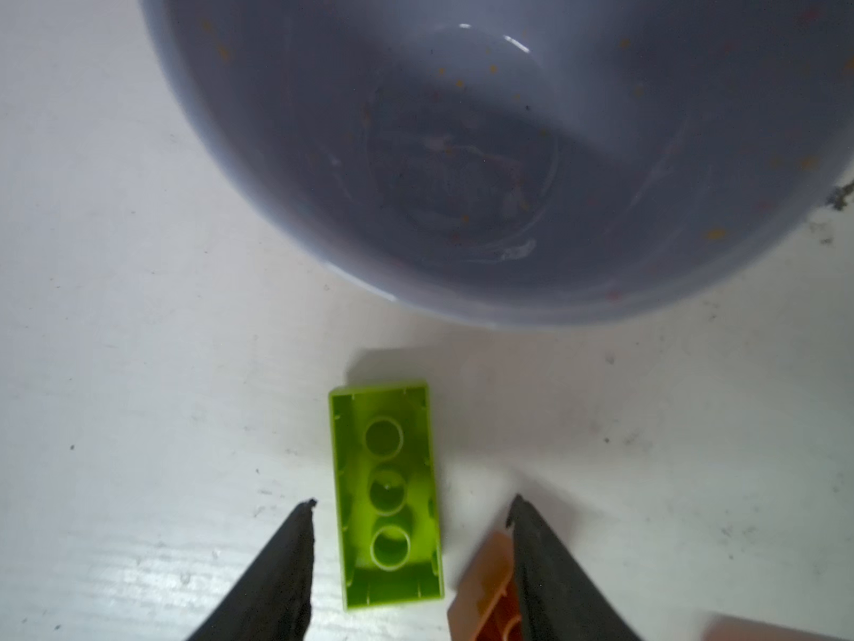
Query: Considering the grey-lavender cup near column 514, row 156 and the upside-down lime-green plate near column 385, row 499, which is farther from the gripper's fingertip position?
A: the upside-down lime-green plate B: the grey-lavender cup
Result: B
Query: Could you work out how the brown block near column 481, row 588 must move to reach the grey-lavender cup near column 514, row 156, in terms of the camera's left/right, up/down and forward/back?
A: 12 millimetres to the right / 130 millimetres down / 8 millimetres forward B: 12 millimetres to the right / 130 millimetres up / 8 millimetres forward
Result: B
